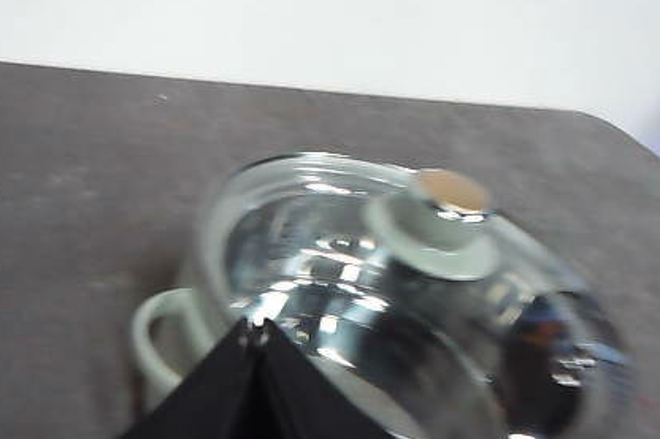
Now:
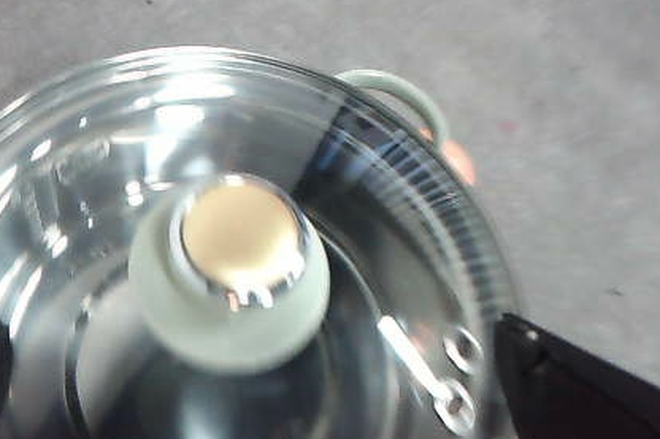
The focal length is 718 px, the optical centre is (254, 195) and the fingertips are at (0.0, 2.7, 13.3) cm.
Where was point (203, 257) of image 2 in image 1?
[432, 194]
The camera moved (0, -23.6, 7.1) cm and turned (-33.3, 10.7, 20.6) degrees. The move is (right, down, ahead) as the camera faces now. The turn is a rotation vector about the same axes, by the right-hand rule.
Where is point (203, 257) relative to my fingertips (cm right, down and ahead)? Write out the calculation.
Match in image 1: (432, 194)
Lens distortion: small
With the camera's turn undone = (432, 194) rotated by (33.3, -10.7, -20.6) degrees = (217, -317)
Disparity in y = -317 − 257 = -574 px
Pixels from centre = -317 − 195 = -512 px
Depth = (focal length × move down − pixels from centre × move ahead) / disparity = (718 × (-23.6) − (-512) × 7.1) / (-574) = (-16944.8 − (-3635.2)) / (-574) = -13309.6 / (-574) = 23.2 cm
Right of the camera = (x − centre x) × depth / focal length = (203 − 254) × 23.2 / 718 = -1.6 cm
Down from the camera = (y − centre y) × depth / focal length = (257 − 195) × 23.2 / 718 = 2.0 cm
From the fingertips = (right, down, depth) − fingertips = (-1.6, 2.0, 23.2) − (0.0, 2.7, 13.3) = (-1.6, -0.7, 9.9) cm
Between the fingers? no
